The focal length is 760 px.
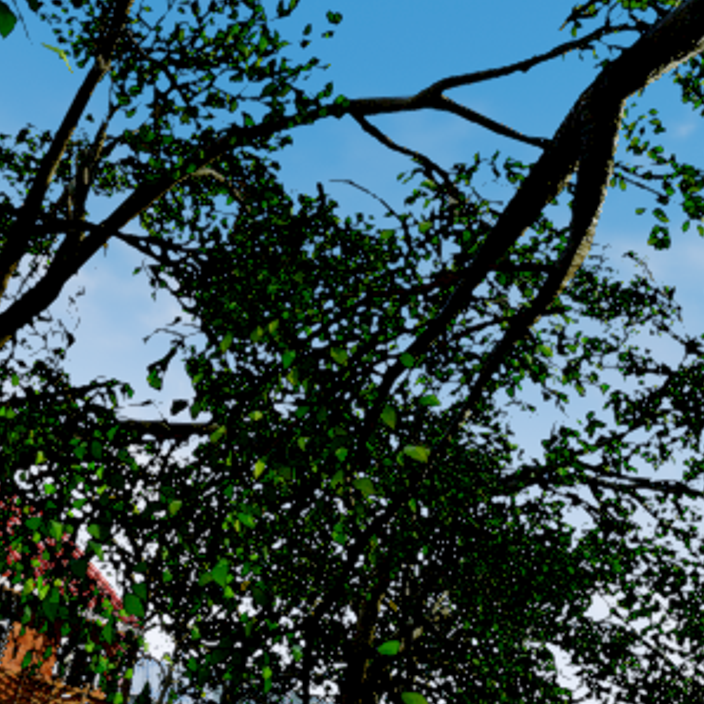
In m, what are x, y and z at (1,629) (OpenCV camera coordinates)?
(-10.52, 8.16, 22.35)

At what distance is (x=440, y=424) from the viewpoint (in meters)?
13.5

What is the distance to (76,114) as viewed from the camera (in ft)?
28.5

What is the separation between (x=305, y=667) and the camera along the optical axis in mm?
4176

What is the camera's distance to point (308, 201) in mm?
12469

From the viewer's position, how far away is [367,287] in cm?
412

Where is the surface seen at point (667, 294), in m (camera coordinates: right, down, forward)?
(6.84, -1.53, 18.92)

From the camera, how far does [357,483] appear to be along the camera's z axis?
3506 mm

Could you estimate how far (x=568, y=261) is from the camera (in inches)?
148

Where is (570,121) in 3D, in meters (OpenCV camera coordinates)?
(0.98, -1.09, 3.66)

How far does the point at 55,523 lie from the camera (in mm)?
3386

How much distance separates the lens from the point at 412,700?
14.1 feet
